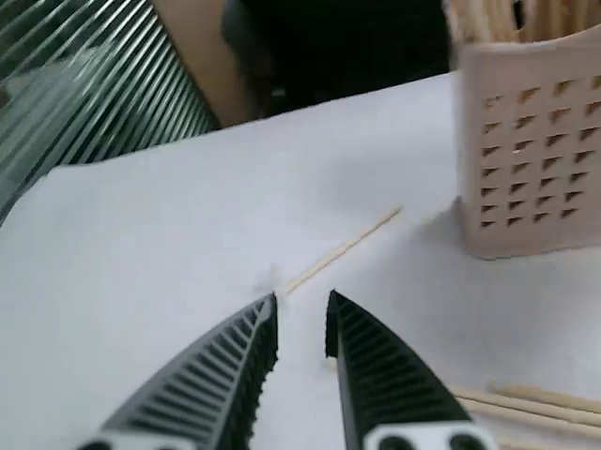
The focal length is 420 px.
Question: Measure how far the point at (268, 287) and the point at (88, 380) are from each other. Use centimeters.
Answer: 17.5

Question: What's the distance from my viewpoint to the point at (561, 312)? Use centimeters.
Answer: 24.7

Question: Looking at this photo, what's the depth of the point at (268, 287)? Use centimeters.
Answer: 35.0

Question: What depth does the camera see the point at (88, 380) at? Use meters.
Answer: 0.365

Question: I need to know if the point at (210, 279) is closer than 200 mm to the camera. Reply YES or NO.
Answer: NO

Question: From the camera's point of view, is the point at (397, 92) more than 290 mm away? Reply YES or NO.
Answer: YES

